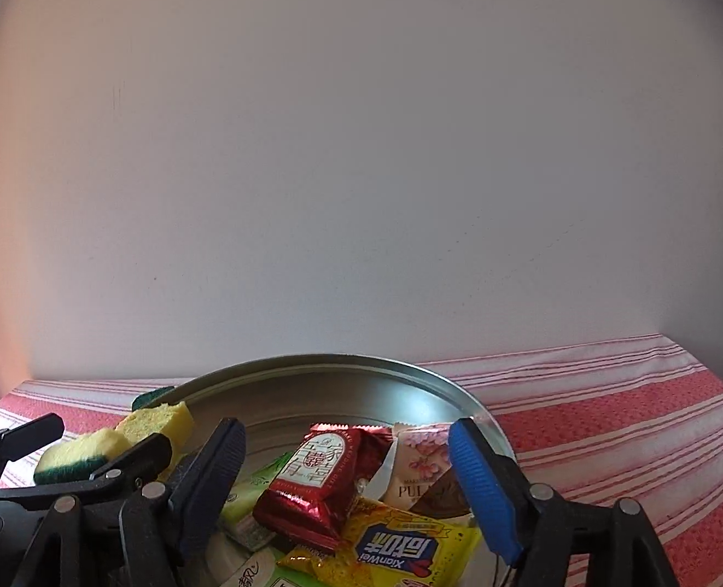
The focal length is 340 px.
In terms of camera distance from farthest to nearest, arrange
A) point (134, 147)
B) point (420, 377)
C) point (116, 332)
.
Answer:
1. point (116, 332)
2. point (134, 147)
3. point (420, 377)

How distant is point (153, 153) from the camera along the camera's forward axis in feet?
0.999

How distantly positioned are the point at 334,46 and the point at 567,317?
0.390m

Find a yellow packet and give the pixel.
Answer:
(396, 558)

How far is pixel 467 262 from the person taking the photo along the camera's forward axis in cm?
34.4

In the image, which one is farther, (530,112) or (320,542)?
(530,112)

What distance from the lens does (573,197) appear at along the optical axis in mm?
304

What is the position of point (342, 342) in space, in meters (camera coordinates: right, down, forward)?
(-0.021, 0.055, 0.374)

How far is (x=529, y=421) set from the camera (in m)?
0.278

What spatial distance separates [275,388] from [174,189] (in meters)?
0.247

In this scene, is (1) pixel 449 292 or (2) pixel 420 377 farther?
(1) pixel 449 292

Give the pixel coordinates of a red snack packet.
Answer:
[319,481]

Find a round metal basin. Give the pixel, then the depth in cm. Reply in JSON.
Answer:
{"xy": [331, 364], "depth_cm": 25.0}

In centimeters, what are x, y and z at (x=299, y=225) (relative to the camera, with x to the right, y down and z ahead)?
(-6.1, -7.0, 33.5)

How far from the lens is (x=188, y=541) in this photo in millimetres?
53

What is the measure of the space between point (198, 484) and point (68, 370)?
1.897ft

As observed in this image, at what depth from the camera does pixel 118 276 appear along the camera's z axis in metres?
0.352

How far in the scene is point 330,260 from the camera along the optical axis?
1.136 ft

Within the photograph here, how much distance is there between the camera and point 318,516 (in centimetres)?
12.5

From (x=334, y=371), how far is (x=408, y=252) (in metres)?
0.154
